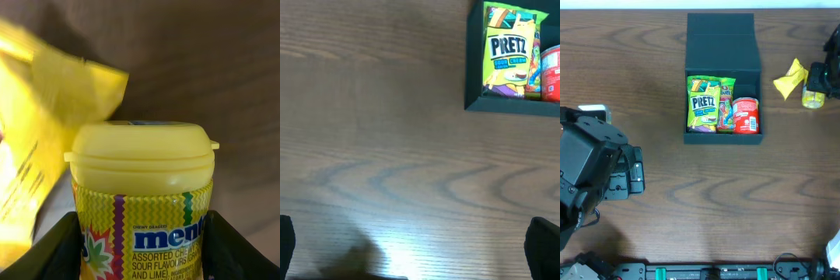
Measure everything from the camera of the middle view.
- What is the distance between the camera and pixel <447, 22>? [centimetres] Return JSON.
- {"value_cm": 48.1}
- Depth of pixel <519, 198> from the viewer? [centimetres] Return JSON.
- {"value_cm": 45.1}
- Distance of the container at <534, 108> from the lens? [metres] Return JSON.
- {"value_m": 0.430}
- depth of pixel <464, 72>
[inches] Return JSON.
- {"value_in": 18.6}
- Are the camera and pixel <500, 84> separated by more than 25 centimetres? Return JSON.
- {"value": true}
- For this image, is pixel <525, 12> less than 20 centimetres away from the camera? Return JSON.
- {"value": false}
